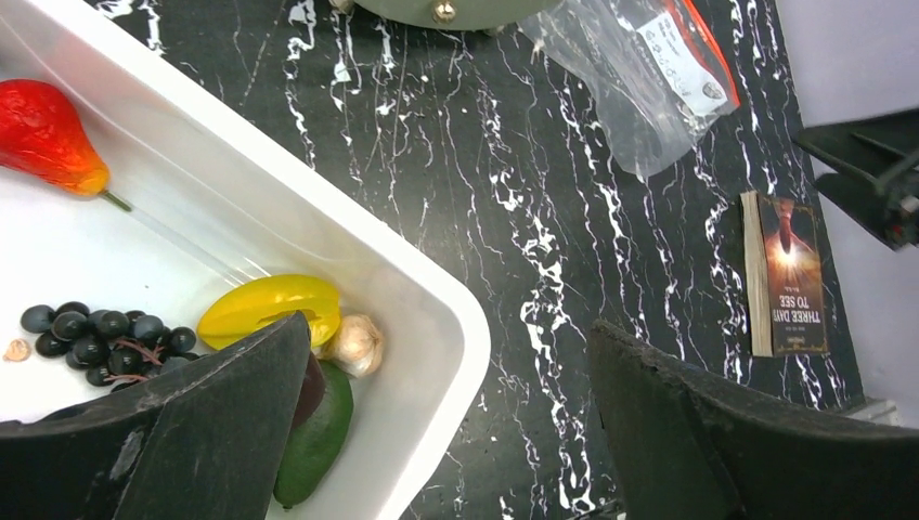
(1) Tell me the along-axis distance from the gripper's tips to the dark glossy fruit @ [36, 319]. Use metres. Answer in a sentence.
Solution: The approach-axis offset between the TCP and the dark glossy fruit @ [36, 319] is 0.079 m.
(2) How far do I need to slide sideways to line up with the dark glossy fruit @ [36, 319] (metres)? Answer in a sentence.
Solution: I need to move sideways to line up with the dark glossy fruit @ [36, 319], and the move is 0.262 m to the left.
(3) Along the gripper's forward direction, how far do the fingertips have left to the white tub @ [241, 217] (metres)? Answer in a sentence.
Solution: The along-axis distance from the fingertips to the white tub works out to 0.162 m.
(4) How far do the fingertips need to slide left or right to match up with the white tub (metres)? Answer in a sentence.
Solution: The left/right gap between the gripper fingers and the white tub measures 0.152 m to the left.
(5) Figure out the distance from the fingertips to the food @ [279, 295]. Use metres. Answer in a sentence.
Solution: Right now, the food @ [279, 295] is 0.211 m from the gripper tips.
